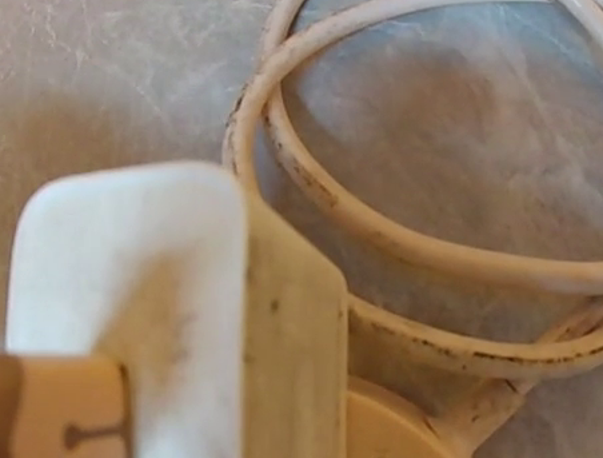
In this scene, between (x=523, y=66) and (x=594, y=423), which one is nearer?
(x=594, y=423)

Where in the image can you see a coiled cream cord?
[519,261]

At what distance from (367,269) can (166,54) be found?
92 mm

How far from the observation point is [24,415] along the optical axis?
4.4cm

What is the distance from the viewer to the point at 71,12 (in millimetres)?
182

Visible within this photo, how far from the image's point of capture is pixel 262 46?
156 millimetres

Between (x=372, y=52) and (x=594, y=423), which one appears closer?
(x=594, y=423)

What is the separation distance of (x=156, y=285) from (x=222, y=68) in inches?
4.48

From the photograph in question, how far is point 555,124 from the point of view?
13.2 centimetres

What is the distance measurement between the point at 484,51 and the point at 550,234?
2.07 inches

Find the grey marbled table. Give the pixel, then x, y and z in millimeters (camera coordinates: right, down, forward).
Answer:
(66, 22), at (-88, -78, 181)

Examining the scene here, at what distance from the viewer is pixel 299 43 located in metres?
0.150

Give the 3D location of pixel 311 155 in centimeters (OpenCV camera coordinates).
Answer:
(0.2, -1.9, 14.5)

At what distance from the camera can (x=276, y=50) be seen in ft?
0.499

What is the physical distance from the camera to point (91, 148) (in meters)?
0.164

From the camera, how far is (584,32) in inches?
5.32

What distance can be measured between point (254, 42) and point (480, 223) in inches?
3.26

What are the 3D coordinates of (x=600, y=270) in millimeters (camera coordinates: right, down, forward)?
(64, 7, 108)
